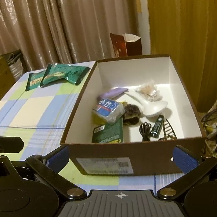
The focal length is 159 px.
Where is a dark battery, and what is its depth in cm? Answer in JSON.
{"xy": [157, 126], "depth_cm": 39.1}
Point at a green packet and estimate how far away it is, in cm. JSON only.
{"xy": [110, 134], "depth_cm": 37.3}
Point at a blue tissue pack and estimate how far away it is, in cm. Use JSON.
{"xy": [108, 109], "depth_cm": 39.3}
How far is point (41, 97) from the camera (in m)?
0.598
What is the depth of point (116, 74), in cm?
53.3
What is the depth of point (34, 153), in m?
0.387
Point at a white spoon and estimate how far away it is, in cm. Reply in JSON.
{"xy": [153, 107], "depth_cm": 43.4}
